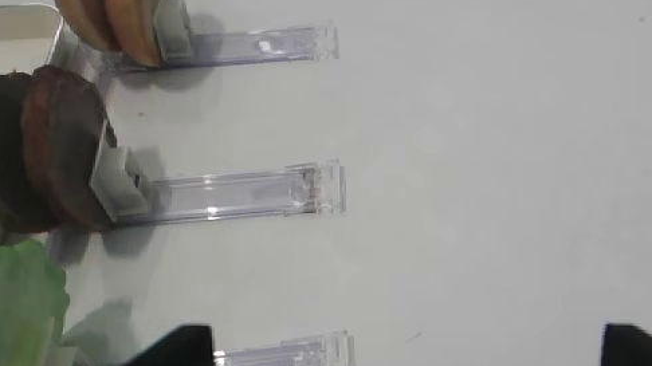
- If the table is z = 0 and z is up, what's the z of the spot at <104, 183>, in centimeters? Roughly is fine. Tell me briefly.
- Measured up from the table, the spot at <104, 183> is at 3 centimetres.
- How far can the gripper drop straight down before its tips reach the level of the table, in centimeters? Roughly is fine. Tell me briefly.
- The tool tip's height over the table is 21 centimetres.
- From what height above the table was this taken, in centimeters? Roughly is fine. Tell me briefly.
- The lens's height over the table is 32 centimetres.
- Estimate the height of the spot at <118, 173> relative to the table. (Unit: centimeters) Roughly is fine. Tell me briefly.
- The spot at <118, 173> is 4 centimetres above the table.
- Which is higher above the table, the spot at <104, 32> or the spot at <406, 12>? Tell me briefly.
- Of the spot at <104, 32> and the spot at <406, 12>, the spot at <104, 32> is higher.
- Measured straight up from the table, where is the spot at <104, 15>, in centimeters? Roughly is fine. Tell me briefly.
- Measured up from the table, the spot at <104, 15> is at 6 centimetres.
